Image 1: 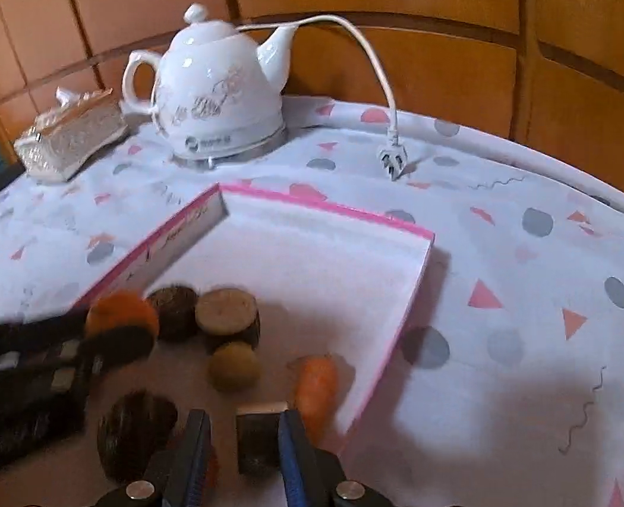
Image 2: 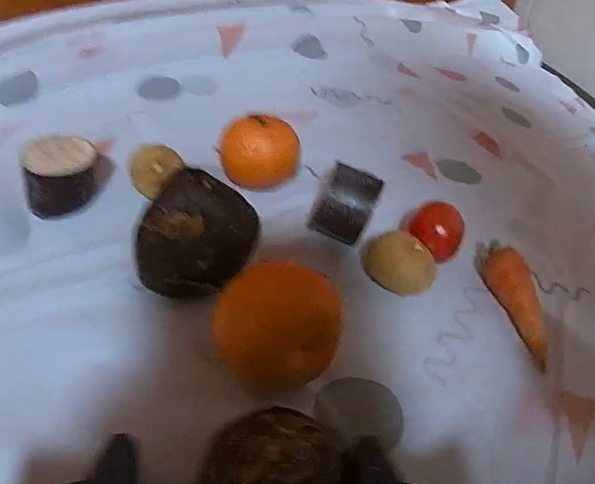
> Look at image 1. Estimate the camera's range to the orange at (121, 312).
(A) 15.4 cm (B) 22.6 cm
A
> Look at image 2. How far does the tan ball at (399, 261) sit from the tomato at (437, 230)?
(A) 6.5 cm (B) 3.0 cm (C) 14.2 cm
B
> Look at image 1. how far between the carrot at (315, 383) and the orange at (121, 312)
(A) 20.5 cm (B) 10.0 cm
B
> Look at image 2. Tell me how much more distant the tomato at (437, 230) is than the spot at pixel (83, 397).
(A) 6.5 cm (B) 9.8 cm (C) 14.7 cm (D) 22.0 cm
A
